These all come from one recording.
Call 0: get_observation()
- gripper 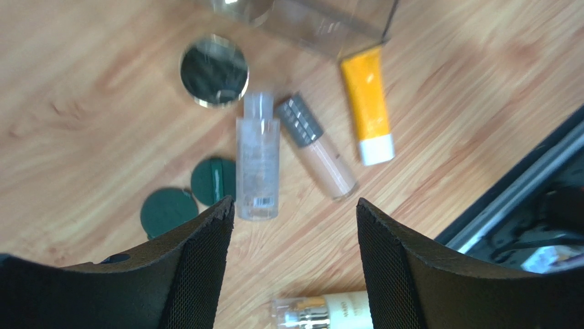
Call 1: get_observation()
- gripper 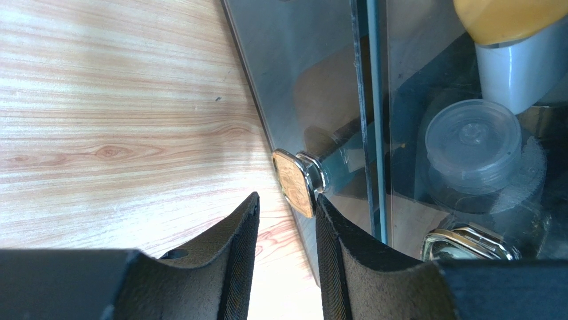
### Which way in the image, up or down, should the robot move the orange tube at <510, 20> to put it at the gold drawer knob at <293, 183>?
down

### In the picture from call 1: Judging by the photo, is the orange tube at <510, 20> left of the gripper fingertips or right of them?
right

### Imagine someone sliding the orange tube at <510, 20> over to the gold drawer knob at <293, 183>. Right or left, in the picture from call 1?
left

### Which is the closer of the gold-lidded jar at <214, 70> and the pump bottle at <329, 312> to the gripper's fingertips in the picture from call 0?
gold-lidded jar

